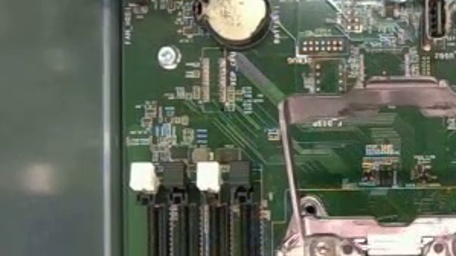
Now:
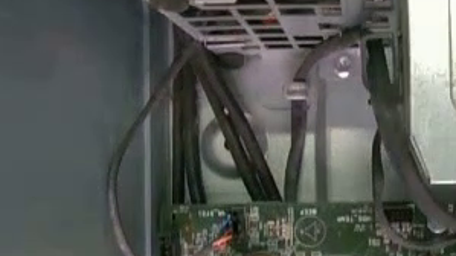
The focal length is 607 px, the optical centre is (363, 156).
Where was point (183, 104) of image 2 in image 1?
out of view
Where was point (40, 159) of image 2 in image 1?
out of view
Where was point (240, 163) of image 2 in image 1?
out of view
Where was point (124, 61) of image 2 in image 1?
out of view
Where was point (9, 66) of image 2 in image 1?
out of view
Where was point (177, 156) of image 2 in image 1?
out of view
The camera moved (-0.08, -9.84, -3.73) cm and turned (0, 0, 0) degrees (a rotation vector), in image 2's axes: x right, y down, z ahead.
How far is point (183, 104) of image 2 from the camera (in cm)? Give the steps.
Same point in image 1: out of view, so can't triangulate
Depth ≈ 25.9 cm
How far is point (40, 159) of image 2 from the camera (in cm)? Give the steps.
Same point in image 1: out of view, so can't triangulate
Depth ≈ 16.4 cm
